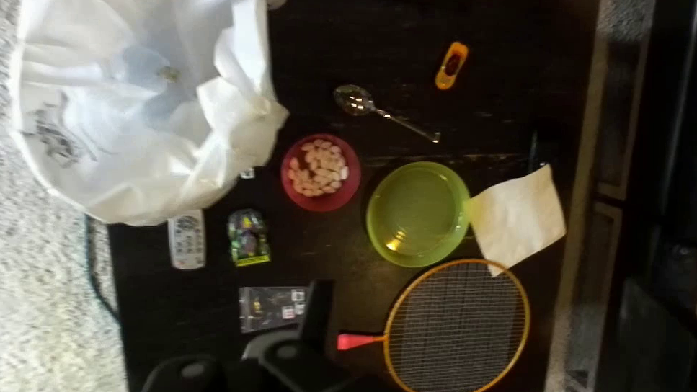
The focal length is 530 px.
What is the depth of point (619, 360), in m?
1.27
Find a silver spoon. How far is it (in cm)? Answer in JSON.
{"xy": [353, 98], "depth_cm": 82.4}
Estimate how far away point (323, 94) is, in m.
0.81
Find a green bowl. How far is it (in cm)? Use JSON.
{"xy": [414, 215], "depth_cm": 92.9}
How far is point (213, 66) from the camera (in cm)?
64.9
